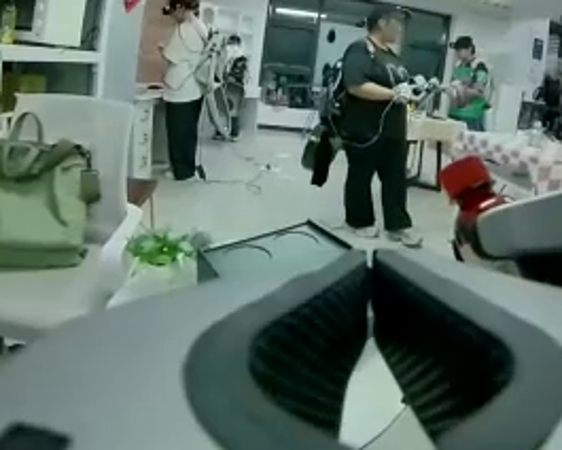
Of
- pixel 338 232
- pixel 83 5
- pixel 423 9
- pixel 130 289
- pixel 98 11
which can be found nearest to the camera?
pixel 130 289

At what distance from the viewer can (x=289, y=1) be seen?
12.153 ft

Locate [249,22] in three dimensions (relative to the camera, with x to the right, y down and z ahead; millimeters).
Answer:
(-577, -2721, 3907)

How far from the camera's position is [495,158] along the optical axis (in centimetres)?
146.6

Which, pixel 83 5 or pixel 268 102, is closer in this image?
pixel 83 5

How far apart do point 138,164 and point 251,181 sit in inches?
37.81

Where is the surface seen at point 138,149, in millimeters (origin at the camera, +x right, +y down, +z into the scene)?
(-1072, -496, 2380)

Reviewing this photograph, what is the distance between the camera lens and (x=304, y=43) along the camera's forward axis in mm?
3944

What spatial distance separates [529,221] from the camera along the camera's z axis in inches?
4.90

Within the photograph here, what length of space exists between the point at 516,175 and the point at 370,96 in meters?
0.906

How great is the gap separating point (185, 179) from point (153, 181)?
1.167 meters

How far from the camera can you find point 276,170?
10.707 feet

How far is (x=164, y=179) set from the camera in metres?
2.777

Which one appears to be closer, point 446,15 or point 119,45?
point 119,45

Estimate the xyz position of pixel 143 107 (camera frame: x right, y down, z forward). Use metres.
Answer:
(-1.053, -0.792, 2.279)

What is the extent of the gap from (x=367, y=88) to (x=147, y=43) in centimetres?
259.0

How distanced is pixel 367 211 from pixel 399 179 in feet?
1.042

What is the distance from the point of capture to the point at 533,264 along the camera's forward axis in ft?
0.421

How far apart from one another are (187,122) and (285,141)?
78.88 inches

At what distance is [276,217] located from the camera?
7.812 ft

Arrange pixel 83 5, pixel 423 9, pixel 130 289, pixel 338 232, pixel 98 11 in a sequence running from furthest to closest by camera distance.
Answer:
pixel 423 9, pixel 338 232, pixel 98 11, pixel 83 5, pixel 130 289

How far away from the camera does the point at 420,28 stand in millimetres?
3439

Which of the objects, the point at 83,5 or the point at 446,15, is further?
the point at 446,15
